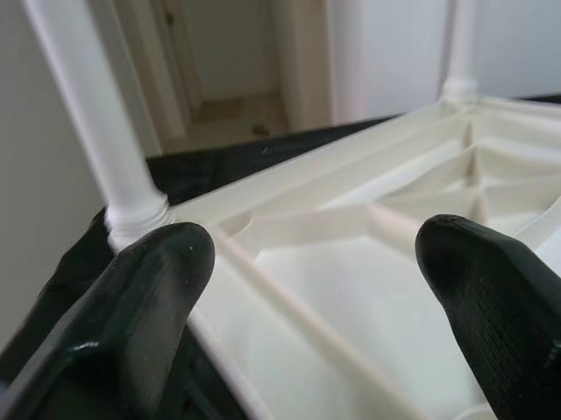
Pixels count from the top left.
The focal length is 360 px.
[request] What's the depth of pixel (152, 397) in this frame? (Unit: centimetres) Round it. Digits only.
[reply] 7
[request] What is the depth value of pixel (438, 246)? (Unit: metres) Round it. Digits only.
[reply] 0.09
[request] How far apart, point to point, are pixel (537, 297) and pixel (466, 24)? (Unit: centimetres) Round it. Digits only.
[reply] 60
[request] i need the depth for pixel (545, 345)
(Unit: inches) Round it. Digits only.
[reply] 2
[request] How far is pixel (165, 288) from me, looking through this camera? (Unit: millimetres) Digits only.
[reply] 70
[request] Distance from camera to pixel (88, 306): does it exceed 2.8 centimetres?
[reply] Yes.
